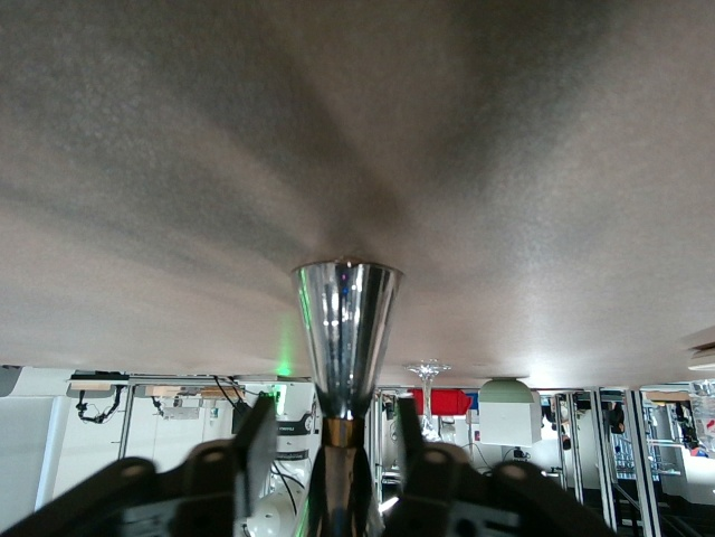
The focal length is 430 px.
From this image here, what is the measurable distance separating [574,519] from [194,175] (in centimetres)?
10.5

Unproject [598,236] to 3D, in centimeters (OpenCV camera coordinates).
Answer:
(6.1, -0.9, 11.1)

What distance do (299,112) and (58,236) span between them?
0.089 meters

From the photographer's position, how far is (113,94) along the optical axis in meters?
0.062

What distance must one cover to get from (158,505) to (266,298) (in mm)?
95

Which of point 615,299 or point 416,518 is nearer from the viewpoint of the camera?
point 416,518

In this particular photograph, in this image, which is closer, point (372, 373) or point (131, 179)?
point (131, 179)

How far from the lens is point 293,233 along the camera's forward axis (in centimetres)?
11.3

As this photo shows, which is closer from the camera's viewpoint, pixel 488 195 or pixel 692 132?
pixel 692 132

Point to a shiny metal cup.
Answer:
(345, 326)

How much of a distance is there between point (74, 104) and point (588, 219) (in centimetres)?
10.4

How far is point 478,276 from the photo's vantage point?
14.8 centimetres

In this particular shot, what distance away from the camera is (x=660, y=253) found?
123mm

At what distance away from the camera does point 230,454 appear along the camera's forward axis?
0.390ft

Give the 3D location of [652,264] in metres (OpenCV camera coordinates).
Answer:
(0.091, -0.003, 0.134)

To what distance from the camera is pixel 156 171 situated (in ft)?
0.269

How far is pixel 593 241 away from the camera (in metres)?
0.115

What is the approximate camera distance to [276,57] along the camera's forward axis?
0.055 m
